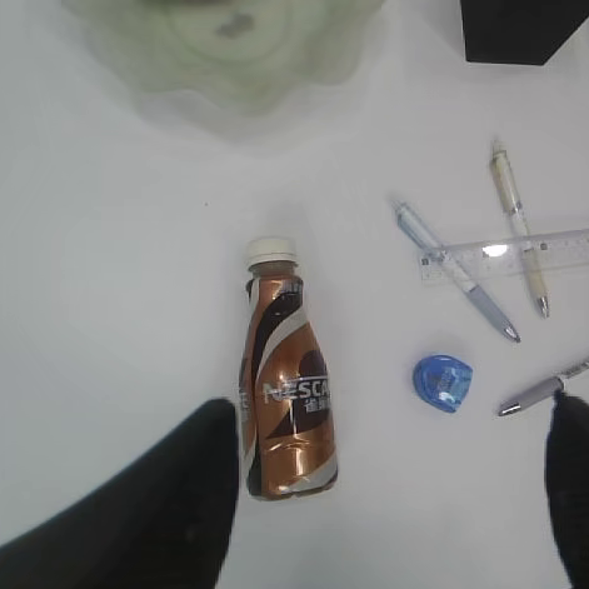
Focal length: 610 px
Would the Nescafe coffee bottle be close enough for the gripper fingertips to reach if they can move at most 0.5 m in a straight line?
yep
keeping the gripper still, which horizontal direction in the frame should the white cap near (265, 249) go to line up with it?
right
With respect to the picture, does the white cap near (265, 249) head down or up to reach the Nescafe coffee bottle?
down
